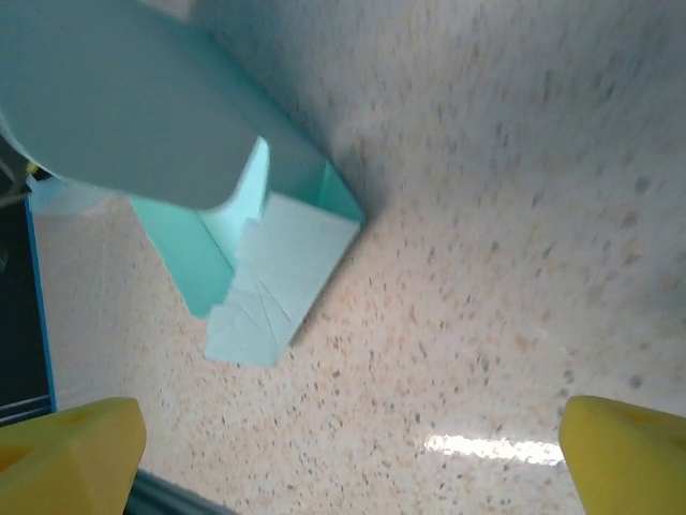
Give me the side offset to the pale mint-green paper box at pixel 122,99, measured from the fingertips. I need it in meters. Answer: The left-right offset of the pale mint-green paper box at pixel 122,99 with respect to the end effector is 0.068 m to the left.
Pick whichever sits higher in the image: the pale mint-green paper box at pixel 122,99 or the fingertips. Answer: In the image, the pale mint-green paper box at pixel 122,99 appears higher than the fingertips.
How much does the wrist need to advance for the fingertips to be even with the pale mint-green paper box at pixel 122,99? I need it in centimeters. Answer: Moving straight along its axis, the tool tip reaches the level of the pale mint-green paper box at pixel 122,99 after 6.4 cm.
